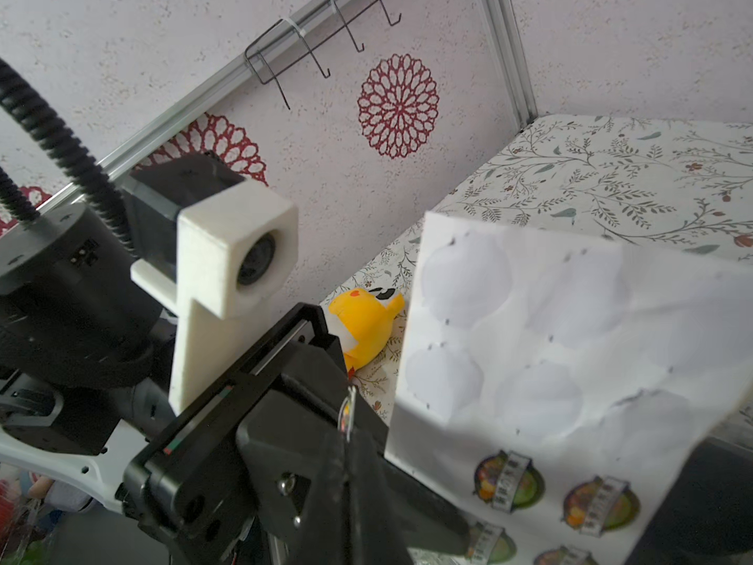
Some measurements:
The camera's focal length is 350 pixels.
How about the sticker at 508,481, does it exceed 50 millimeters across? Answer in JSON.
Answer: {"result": false}
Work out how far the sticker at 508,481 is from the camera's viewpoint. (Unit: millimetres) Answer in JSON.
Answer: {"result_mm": 107}
